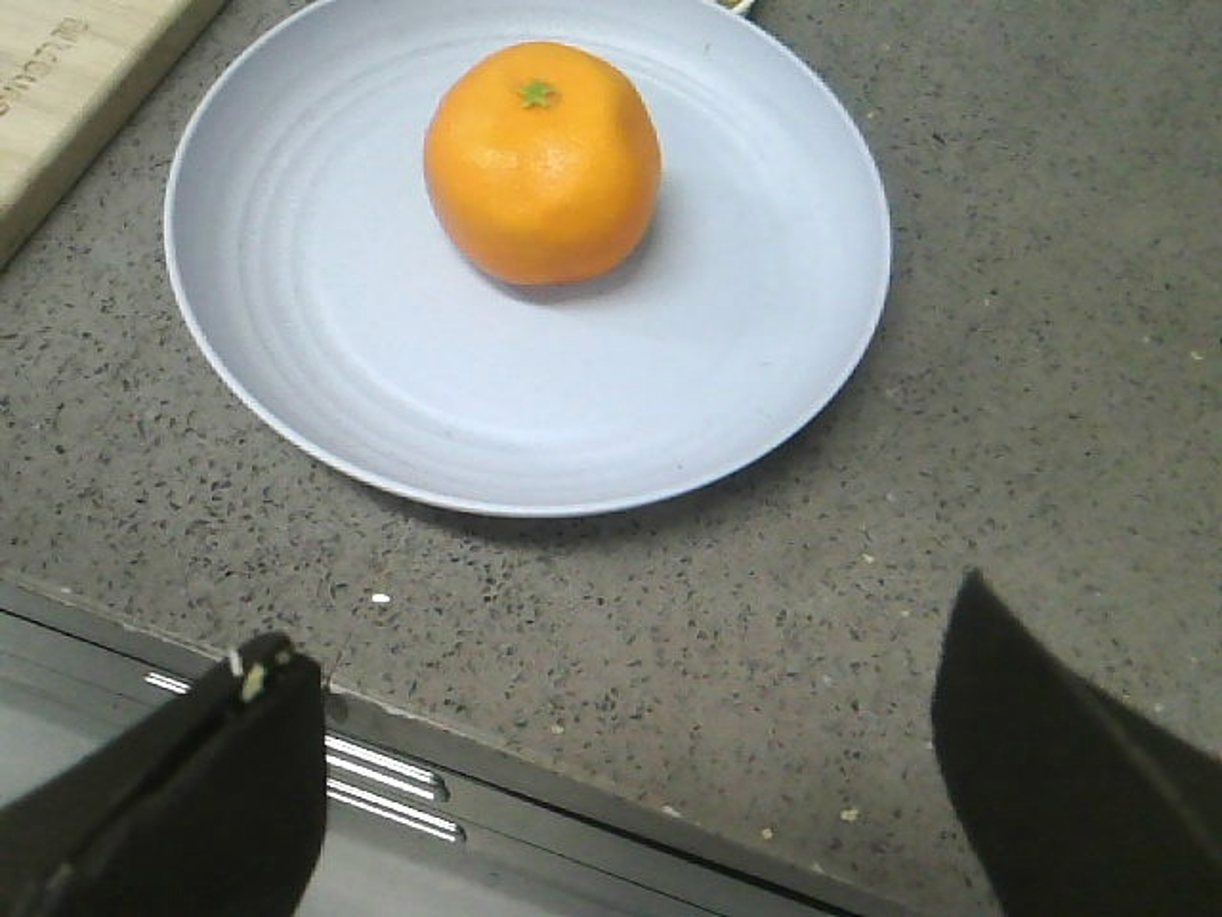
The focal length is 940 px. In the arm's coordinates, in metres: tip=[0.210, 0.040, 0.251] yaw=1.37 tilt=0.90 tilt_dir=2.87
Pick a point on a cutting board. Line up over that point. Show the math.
Cutting board: pixel (83, 62)
Going straight down, the gripper lands at: (578, 853)
Offset right in the picture ~ -0.179 m
Offset up in the picture ~ 0.256 m
Picture right, in the arm's axes = (cos(yaw), sin(yaw)) = (cos(1.37), sin(1.37)) = (0.199, 0.980)
Picture up, in the arm's axes = (-sin(yaw), cos(yaw)) = (-0.980, 0.199)
Move = offset right * picture right + offset up * picture up = -0.179 * (0.199, 0.980) + 0.256 * (-0.980, 0.199) = (-0.287, -0.124) m
New position = tip + move = (0.210, 0.040) + (-0.287, -0.124) = (-0.077, -0.084) m
Length of the move = sqrt((-0.287)**2 + (-0.124)**2) = 0.313 m
Lined up to begin with (within 0.02 m)? 0.313 >= 0.02, so no
